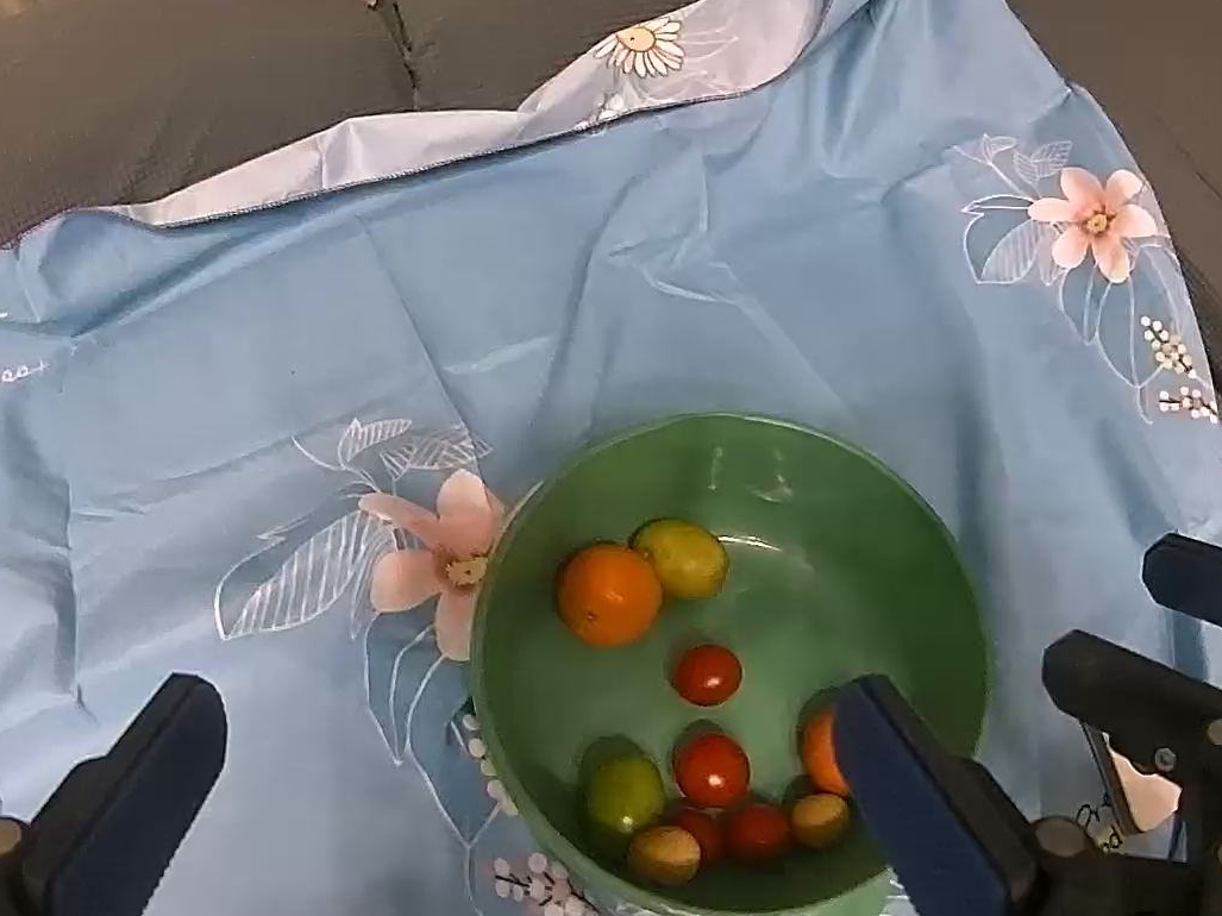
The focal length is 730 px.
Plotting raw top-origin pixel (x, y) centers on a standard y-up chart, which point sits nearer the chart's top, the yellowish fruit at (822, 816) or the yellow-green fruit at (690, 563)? the yellowish fruit
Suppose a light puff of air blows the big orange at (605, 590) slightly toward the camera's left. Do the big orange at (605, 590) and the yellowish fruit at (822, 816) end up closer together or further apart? further apart
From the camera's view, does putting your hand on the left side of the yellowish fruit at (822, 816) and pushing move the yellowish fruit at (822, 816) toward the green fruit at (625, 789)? no
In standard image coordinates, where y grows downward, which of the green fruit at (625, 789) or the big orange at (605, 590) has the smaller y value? the big orange
